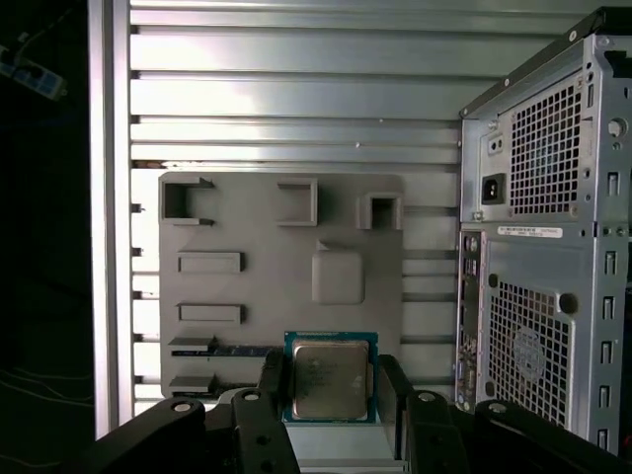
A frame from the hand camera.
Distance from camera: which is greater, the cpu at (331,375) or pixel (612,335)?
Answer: pixel (612,335)
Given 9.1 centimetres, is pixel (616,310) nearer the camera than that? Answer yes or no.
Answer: no
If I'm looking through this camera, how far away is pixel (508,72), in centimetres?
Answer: approx. 35.1 centimetres
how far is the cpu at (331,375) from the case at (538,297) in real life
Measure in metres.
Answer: approx. 0.150 metres
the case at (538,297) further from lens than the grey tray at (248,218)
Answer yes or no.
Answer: no
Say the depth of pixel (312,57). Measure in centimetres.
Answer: approx. 34.9 centimetres
